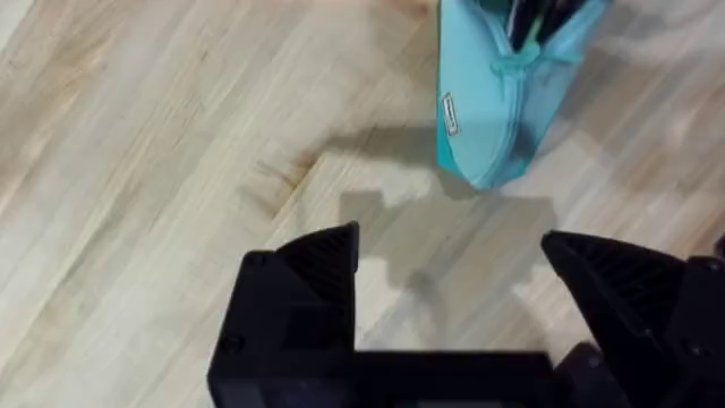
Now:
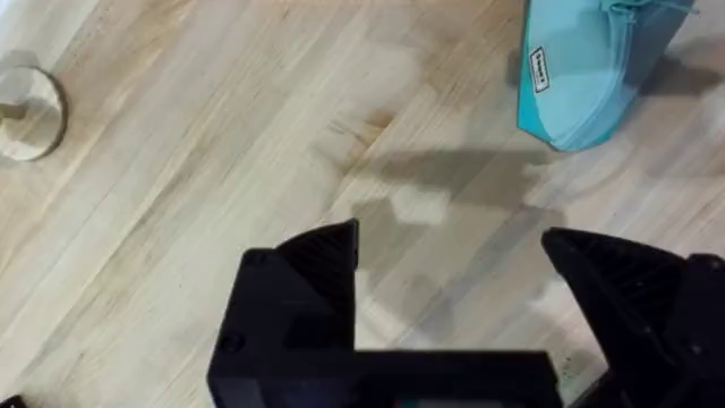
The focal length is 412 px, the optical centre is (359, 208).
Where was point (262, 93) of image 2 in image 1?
[185, 137]
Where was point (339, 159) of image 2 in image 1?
[267, 200]
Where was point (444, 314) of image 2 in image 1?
[379, 347]
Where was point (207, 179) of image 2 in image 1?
[136, 226]
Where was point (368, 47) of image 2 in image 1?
[289, 88]
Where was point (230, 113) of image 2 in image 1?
[154, 158]
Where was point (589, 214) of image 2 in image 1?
[509, 245]
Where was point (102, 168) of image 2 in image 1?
[25, 218]
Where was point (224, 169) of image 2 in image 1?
[152, 215]
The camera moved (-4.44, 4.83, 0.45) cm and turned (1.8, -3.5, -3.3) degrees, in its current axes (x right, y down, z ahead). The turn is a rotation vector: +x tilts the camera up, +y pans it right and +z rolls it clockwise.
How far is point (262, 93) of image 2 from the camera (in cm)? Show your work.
Match in image 1: (185, 137)
Lens distortion: small
Corrected for the turn = (185, 137) rotated by (-1.8, 3.5, 3.3) degrees = (219, 143)
Shift in y = 143 - 93 = 50 px
Pixels from centre = 143 - 208 = -65 px
Depth = (focal length * move down - pixels from centre * move ahead) / shift = (412 * 4.83 - (-65) * 0.45) / 50 = (1989.96 - (-29.25)) / 50 = 2019.21 / 50 = 40.4 cm
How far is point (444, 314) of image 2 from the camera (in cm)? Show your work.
Match in image 1: (379, 347)
Lens distortion: small
Corrected for the turn = (379, 347) rotated by (-1.8, 3.5, 3.3) degrees = (396, 364)
Shift in y = 364 - 314 = 50 px
Pixels from centre = 364 - 208 = 156 px
Depth = (focal length * move down - pixels from centre * move ahead) / shift = (412 * 4.83 - 156 * 0.45) / 50 = (1989.96 - 70.2) / 50 = 1919.76 / 50 = 38.4 cm
